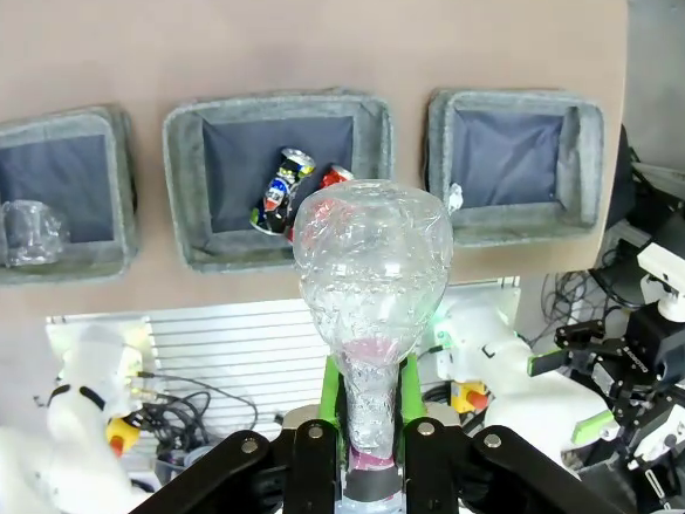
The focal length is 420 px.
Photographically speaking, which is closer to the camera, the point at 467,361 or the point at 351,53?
the point at 351,53

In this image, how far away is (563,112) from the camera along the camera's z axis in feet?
2.019

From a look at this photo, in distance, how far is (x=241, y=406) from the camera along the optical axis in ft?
3.010

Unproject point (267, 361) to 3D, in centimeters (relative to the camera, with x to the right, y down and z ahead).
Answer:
(-16.2, 22.3, 88.4)

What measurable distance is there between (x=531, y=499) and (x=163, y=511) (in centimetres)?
8.5

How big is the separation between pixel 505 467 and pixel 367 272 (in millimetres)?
63

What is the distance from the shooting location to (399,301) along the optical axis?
4.57 inches

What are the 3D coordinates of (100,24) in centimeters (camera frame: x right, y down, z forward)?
(-33.2, -32.2, 45.2)

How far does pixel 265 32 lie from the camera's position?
0.509 meters

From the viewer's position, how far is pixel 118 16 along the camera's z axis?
455 mm

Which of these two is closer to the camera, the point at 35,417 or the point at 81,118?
the point at 81,118

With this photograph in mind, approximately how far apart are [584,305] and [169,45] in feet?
7.307

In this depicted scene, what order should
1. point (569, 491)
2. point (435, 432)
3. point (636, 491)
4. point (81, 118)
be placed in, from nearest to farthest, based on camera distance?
1. point (569, 491)
2. point (435, 432)
3. point (81, 118)
4. point (636, 491)

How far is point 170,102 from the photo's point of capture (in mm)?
520

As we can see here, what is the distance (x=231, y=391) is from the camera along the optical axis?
896 millimetres

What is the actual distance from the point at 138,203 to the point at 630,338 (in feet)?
2.096

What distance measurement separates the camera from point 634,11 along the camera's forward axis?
146.6 cm

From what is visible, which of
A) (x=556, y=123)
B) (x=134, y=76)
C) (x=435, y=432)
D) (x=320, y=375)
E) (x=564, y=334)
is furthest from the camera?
(x=320, y=375)

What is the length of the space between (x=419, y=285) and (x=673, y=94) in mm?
2525

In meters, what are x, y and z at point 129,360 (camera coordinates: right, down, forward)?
(-0.434, 0.206, 0.770)

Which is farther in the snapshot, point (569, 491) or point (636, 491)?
point (636, 491)

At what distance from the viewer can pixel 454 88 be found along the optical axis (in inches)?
23.06

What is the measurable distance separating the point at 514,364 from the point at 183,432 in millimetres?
746
